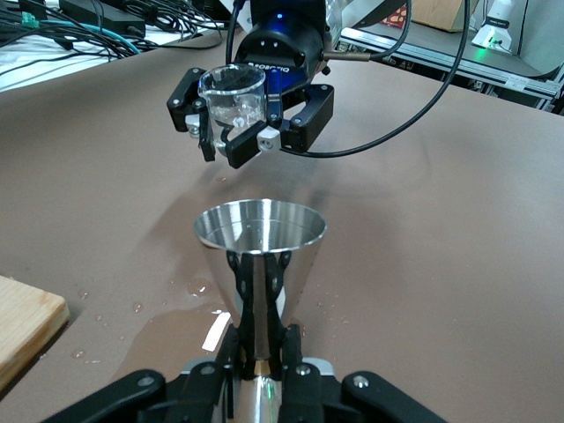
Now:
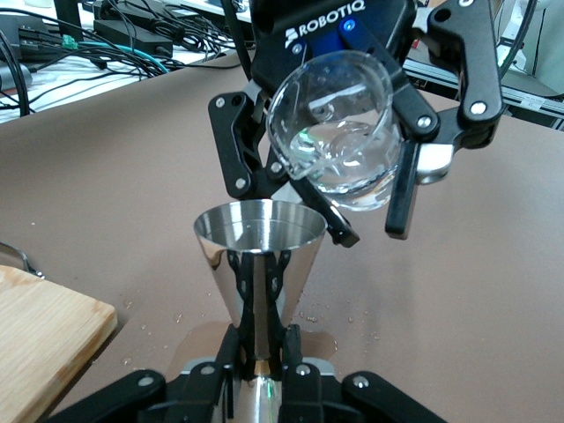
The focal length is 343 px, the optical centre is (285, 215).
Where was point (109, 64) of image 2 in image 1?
[75, 45]
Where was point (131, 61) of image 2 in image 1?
[99, 41]
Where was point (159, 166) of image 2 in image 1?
[125, 151]
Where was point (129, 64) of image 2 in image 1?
[97, 45]
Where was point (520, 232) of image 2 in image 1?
[498, 211]
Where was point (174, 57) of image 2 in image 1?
[146, 38]
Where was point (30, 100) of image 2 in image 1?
out of view
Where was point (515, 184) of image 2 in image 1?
[495, 164]
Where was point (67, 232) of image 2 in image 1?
[20, 220]
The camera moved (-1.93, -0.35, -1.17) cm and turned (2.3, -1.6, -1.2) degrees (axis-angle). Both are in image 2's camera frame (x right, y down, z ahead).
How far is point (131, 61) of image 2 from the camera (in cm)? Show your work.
Same point in image 1: (99, 41)
Lens distortion: small
With the camera's turn undone = (99, 41) rotated by (-2.3, 1.6, 1.2) degrees = (118, 57)
Disparity in x = 118 − 131 = -13 px
Pixels from centre = 118 − 285 = -167 px
Depth = (focal length × move right − pixels from centre × move ahead) ÷ disparity = (343 × (-1.93) − (-167) × (-1.17)) ÷ (-13) = (-661.99 − 195.39) ÷ (-13) = -857.38 ÷ (-13) = 66.0 cm
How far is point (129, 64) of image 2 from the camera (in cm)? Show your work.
Same point in image 1: (97, 45)
Lens distortion: small
With the camera's turn undone = (97, 45) rotated by (-2.3, 1.6, 1.2) degrees = (116, 60)
Disparity in x = 116 − 129 = -13 px
Pixels from centre = 116 − 285 = -169 px
Depth = (focal length × move right − pixels from centre × move ahead) ÷ disparity = (343 × (-1.93) − (-169) × (-1.17)) ÷ (-13) = (-661.99 − 197.73) ÷ (-13) = -859.72 ÷ (-13) = 66.1 cm
